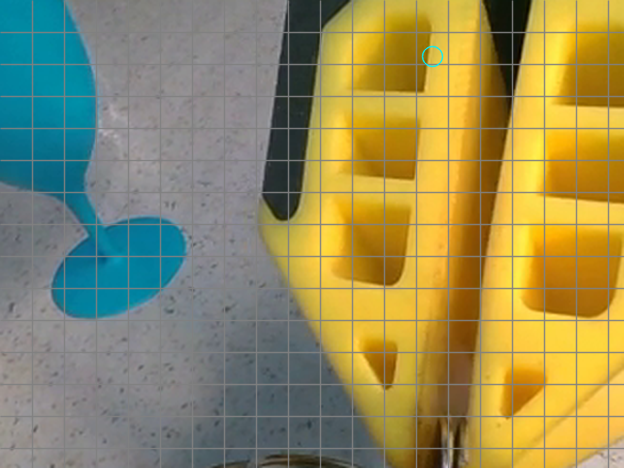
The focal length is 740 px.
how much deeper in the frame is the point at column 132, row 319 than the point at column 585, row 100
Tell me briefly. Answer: It's 30 cm farther away.
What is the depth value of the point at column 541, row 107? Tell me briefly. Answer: Depth: 8 cm.
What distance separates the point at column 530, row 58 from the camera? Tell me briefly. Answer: 8 cm.
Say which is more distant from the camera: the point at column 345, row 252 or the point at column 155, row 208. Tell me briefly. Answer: The point at column 155, row 208 lies farther out.
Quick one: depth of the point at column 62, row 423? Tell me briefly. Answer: It's roughly 35 cm from the lens.
